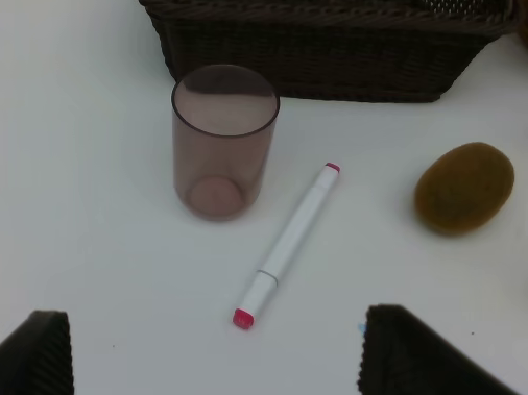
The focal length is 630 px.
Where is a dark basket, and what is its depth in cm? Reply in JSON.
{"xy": [319, 20], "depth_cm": 47.9}
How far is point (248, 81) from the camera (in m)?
0.421
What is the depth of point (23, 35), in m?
0.611
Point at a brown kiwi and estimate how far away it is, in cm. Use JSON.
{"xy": [463, 188], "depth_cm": 45.9}
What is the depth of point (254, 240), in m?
0.469
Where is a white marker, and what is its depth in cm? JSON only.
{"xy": [290, 244], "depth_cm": 45.2}
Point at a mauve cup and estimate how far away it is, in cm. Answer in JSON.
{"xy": [225, 141], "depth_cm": 39.5}
